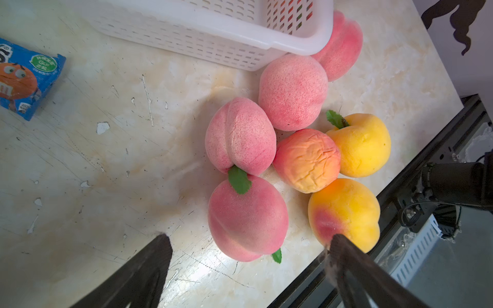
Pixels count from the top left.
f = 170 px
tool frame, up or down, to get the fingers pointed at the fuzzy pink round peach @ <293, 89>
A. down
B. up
B. up
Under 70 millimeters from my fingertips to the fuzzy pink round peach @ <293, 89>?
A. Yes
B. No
B. No
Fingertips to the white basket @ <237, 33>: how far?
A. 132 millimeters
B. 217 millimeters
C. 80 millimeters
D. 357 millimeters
A. 132 millimeters
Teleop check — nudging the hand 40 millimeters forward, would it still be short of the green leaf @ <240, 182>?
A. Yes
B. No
A. Yes
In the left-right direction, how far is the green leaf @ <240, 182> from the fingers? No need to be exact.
left by 7 millimeters
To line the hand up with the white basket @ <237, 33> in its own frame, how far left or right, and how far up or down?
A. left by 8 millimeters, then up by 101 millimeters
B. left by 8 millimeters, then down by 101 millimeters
A. left by 8 millimeters, then up by 101 millimeters
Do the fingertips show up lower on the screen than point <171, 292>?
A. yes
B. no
B. no
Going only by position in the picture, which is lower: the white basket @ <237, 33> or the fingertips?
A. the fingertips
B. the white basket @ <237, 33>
A. the fingertips
